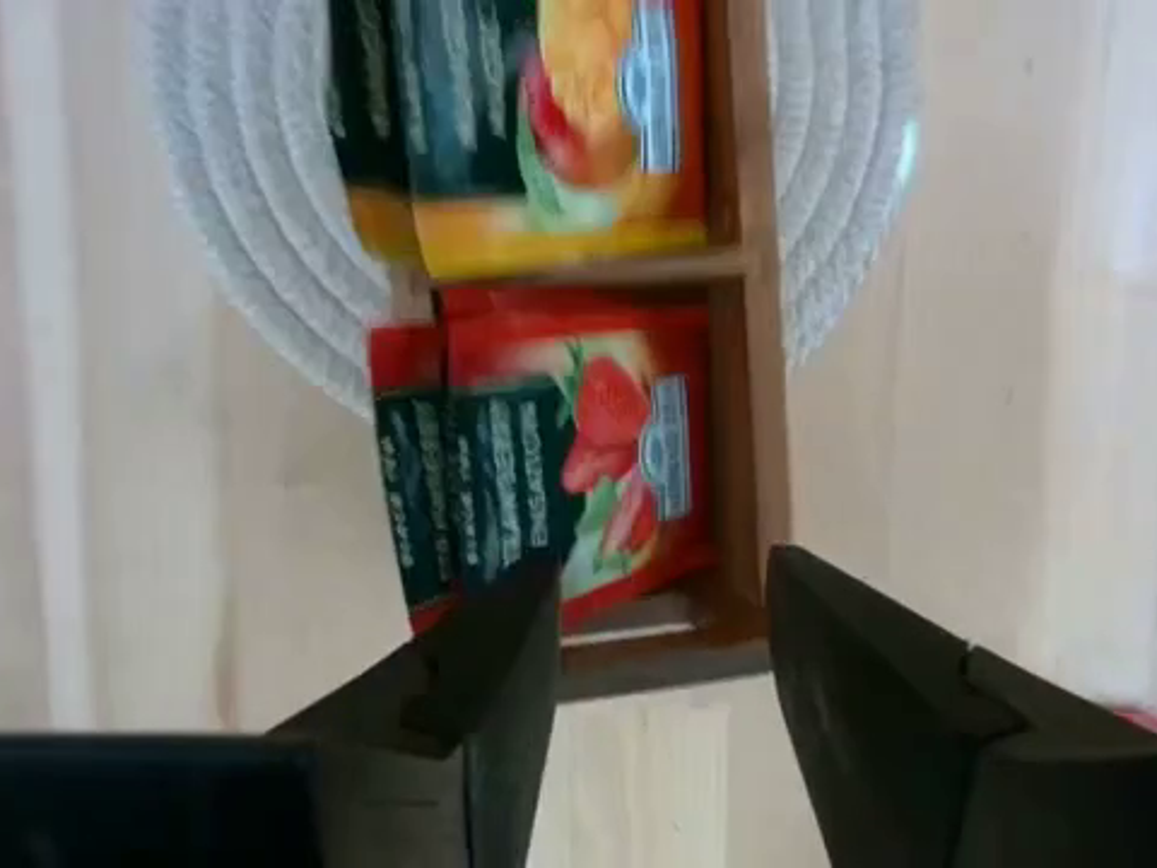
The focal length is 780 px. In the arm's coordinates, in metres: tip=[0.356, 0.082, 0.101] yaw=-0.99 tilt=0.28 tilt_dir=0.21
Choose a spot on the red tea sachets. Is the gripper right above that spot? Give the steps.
Red tea sachets: pixel (543, 471)
Going straight down, the gripper lands at: (619, 506)
Error right in the picture ≈ -0.016 m
Error up in the picture ≈ 0.008 m
Picture right, in the arm's axes = (cos(yaw), sin(yaw)) = (cos(-0.99), sin(-0.99)) = (0.549, -0.836)
Picture up, in the arm's axes = (-sin(yaw), cos(yaw)) = (0.836, 0.549)
Move = error right * picture right + error up * picture up = -0.016 * (0.549, -0.836) + 0.008 * (0.836, 0.549) = (-0.002, 0.018) m
Target = tip + move = (0.356, 0.082) + (-0.002, 0.018) = (0.354, 0.100) m
Length of the move = sqrt((-0.002)^2 + 0.018^2) = 0.018 m
Lined up (within 0.02 m)? 0.018 < 0.02, so yes
